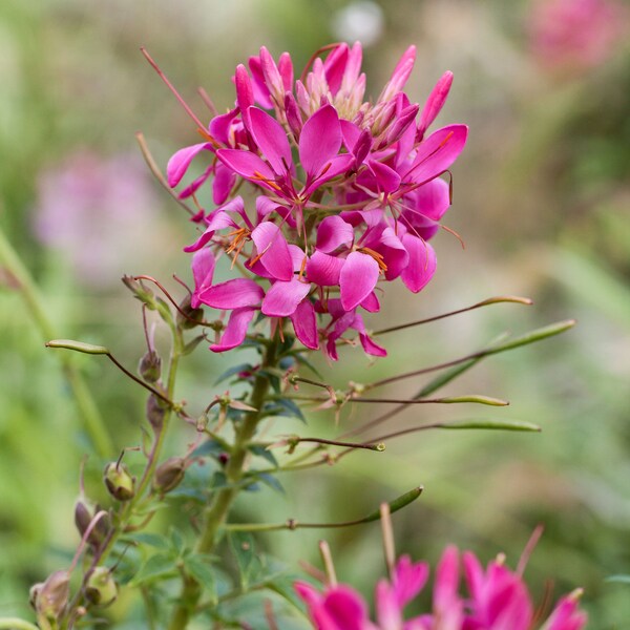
- Planning a pinch grasp: is the cleome flower @ column 318, row 197 narrower than the 6.6 inches finger gap? Answer in JSON.
- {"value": true}
- What's the range from the camera to the plant stem @ column 229, row 491 (inches)? Round it. Answer in JSON.
- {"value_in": 17}
